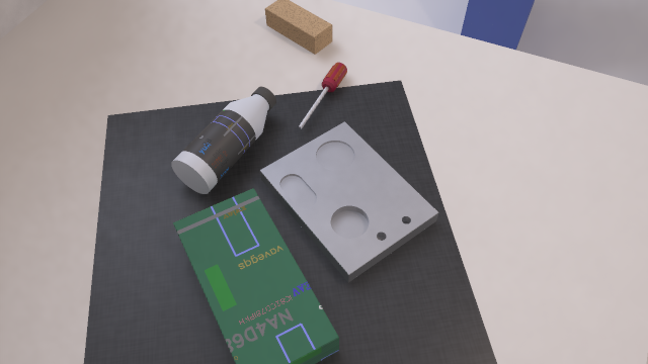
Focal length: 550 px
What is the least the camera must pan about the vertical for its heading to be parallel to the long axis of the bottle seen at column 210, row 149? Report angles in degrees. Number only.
33
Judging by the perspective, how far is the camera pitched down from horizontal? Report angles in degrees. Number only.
54
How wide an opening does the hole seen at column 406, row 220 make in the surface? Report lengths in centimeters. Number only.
1.0
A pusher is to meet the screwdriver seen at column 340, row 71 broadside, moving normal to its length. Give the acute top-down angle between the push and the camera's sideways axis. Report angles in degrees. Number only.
27
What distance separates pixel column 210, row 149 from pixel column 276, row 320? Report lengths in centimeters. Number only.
21.2
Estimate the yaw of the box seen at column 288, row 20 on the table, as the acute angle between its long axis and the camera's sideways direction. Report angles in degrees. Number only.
42
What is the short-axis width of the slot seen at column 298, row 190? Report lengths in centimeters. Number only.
2.7
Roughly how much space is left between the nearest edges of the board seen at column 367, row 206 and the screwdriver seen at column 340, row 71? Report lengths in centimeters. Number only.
2.9
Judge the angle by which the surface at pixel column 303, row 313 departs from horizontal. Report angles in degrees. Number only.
0
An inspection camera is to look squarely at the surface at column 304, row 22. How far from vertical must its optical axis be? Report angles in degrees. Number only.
0
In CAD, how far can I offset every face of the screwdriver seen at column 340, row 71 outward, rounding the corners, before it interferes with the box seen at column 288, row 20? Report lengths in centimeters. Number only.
4.4
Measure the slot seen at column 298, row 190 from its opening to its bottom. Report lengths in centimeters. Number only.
0.4
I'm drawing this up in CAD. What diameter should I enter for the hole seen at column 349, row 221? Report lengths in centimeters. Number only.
4.1
